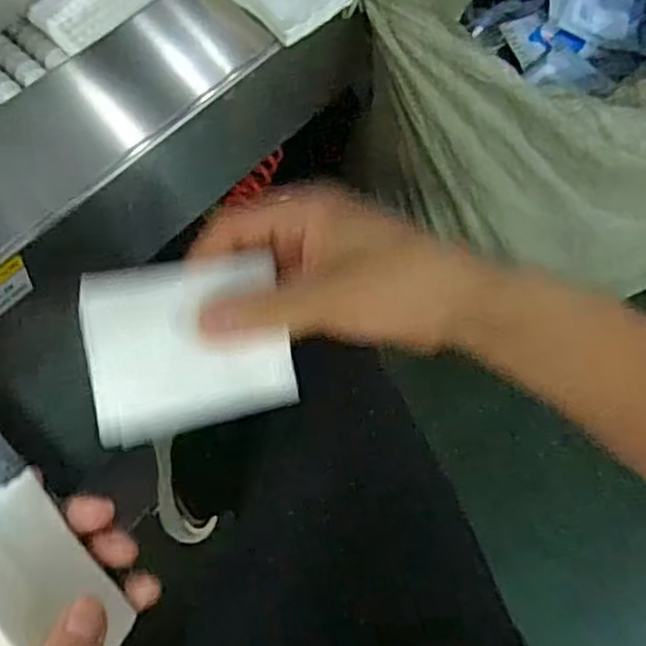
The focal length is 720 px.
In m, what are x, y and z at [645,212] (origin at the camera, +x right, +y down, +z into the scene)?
(0.359, -0.129, 0.879)

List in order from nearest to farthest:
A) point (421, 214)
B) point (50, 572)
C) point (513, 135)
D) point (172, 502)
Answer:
1. point (50, 572)
2. point (172, 502)
3. point (513, 135)
4. point (421, 214)

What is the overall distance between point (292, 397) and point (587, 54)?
0.721 m

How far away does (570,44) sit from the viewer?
0.897 m

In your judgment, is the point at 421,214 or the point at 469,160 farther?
the point at 421,214

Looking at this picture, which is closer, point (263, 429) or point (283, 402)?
point (283, 402)

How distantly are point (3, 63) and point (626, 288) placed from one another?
2.730 feet

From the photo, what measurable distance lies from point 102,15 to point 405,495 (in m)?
0.499

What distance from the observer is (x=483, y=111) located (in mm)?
704

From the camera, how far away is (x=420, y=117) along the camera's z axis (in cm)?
68.6

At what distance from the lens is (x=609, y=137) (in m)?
0.779

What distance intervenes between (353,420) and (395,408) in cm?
4.0

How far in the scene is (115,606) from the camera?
37.5cm

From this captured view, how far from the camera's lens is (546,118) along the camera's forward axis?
72.3cm

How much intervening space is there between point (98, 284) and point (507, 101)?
0.492m

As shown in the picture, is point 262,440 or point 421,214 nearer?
point 262,440

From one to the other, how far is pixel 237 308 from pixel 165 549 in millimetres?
361

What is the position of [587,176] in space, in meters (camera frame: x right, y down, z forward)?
(0.268, -0.154, 0.787)

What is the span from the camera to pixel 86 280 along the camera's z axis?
346mm

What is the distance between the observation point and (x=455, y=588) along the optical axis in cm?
66.7

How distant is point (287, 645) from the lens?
656mm

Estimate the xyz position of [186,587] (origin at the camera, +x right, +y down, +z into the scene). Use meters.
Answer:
(-0.123, 0.231, 0.644)

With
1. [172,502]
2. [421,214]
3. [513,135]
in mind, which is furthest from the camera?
[421,214]
